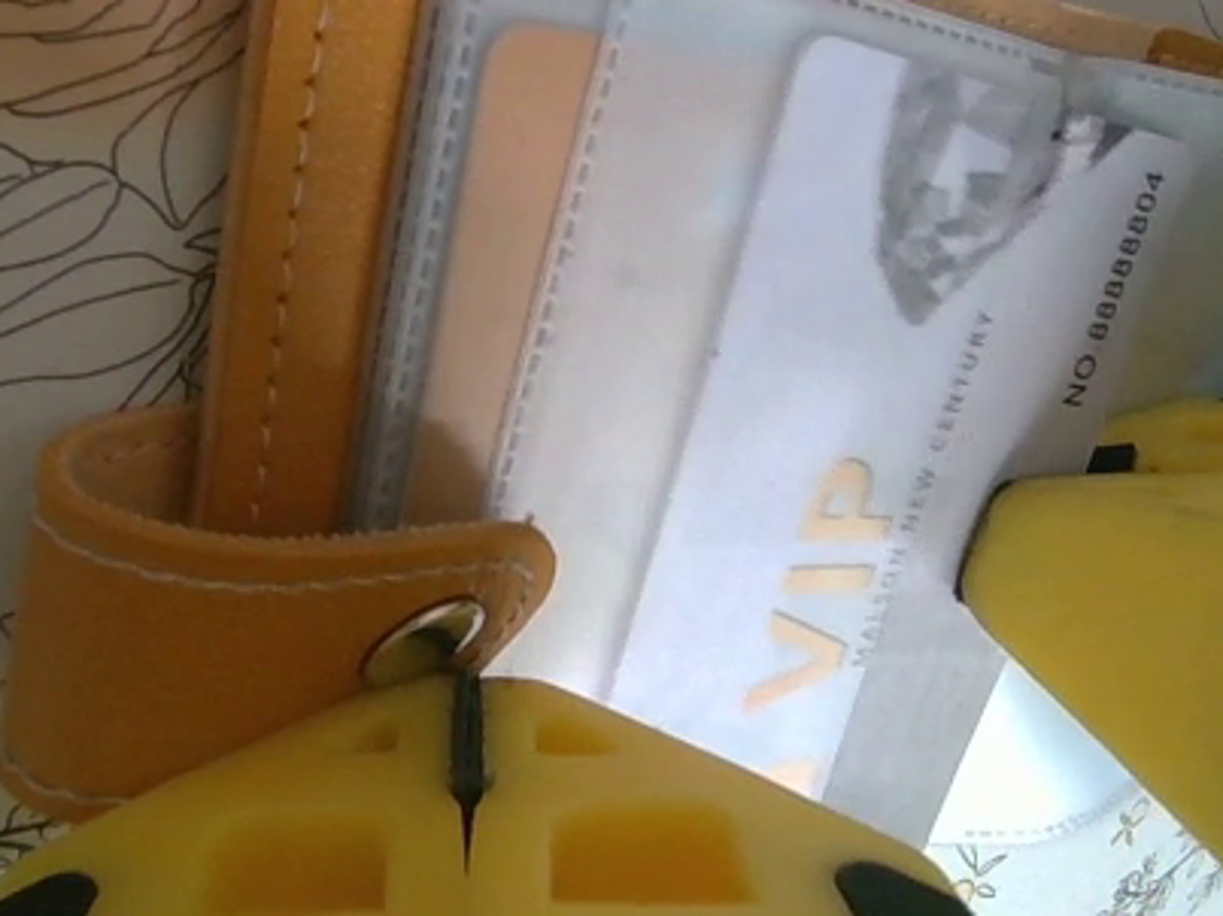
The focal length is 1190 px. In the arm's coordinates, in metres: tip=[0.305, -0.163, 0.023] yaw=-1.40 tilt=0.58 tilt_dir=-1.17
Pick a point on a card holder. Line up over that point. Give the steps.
Card holder: pixel (295, 122)
Where the gripper would land: (396, 669)
Offset right in the picture ~ -0.010 m
Offset up in the picture ~ 0.049 m
Picture right, in the arm's axes = (cos(yaw), sin(yaw)) = (cos(-1.40), sin(-1.40)) = (0.170, -0.985)
Picture up, in the arm's axes = (-sin(yaw), cos(yaw)) = (0.985, 0.170)
Move = offset right * picture right + offset up * picture up = -0.010 * (0.170, -0.985) + 0.049 * (0.985, 0.170) = (0.047, 0.018) m
New position = tip + move = (0.305, -0.163) + (0.047, 0.018) = (0.352, -0.145) m
Length of the move = sqrt(0.047**2 + 0.018**2) = 0.050 m
Lined up before moving (within 0.02 m)? 0.050 >= 0.02, so no
